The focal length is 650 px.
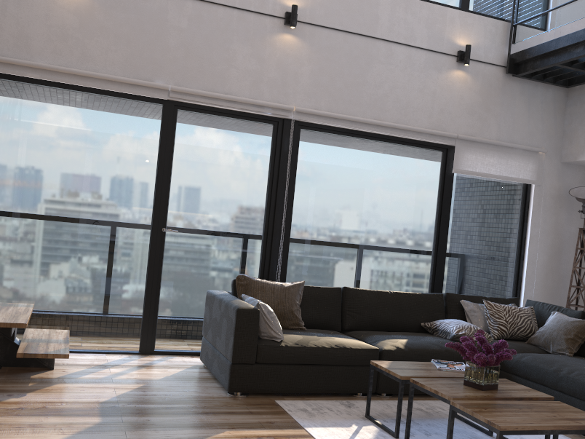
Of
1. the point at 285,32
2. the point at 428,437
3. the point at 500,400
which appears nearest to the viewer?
the point at 500,400

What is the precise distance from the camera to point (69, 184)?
500 centimetres

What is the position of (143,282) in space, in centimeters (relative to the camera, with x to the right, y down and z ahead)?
(-119, 50, 519)

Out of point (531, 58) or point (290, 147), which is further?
point (531, 58)

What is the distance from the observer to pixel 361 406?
4165 millimetres

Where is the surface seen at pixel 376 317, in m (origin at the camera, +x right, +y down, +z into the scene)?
(0.68, 0.79, 5.18)

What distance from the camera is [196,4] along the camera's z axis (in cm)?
523

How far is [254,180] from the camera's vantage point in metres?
5.49

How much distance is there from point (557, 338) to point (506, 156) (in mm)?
2023

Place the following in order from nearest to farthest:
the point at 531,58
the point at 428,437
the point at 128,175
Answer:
1. the point at 428,437
2. the point at 128,175
3. the point at 531,58

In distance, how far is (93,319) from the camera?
507cm

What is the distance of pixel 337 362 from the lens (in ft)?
14.2

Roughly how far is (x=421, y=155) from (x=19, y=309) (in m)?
3.65

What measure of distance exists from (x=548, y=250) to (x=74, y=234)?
14.7 feet

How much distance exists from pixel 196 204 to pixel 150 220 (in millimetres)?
396

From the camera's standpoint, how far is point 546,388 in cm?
426

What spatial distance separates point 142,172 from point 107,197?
1.11 ft

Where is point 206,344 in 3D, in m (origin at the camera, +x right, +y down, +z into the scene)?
(-0.65, 0.94, 4.85)

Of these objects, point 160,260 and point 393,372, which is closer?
point 393,372

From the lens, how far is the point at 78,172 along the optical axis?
5023mm

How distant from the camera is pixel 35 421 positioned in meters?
3.33

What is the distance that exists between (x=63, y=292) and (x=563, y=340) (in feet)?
12.6

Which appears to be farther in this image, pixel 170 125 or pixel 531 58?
pixel 531 58
